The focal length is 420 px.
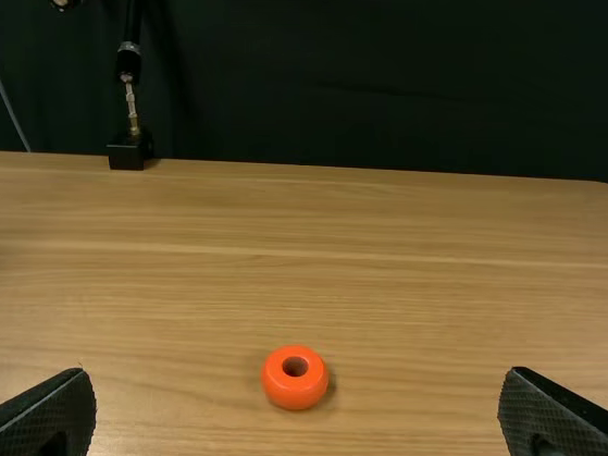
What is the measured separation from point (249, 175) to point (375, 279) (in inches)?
10.16

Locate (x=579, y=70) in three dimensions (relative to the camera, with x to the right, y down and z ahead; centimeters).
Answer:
(40.8, -23.5, 63.6)

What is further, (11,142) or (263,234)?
(11,142)

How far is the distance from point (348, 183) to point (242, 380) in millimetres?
350

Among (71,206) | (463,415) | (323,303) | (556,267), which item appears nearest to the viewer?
(463,415)

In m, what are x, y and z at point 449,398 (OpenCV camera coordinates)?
(0.097, 0.114, 0.281)

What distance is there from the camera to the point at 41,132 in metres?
0.681

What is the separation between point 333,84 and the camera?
0.649 meters

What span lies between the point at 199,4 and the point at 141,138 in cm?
20.9

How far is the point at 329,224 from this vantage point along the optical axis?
1.560 ft

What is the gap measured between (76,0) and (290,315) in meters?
0.436

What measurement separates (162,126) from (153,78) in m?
0.075

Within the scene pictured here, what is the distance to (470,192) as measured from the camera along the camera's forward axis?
58.0 centimetres

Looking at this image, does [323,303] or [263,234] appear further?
[263,234]

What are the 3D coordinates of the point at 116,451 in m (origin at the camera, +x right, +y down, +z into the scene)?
(-0.107, 0.127, 0.233)

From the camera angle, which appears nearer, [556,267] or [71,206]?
[556,267]

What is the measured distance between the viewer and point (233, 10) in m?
0.603

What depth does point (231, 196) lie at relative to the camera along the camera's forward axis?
0.519m

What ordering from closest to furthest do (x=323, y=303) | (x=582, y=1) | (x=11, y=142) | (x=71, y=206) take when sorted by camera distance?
1. (x=323, y=303)
2. (x=71, y=206)
3. (x=582, y=1)
4. (x=11, y=142)

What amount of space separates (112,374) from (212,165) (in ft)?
1.213

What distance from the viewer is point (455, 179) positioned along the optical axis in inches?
24.19

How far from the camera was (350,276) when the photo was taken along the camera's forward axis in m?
0.393

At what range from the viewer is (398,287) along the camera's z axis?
1.263ft
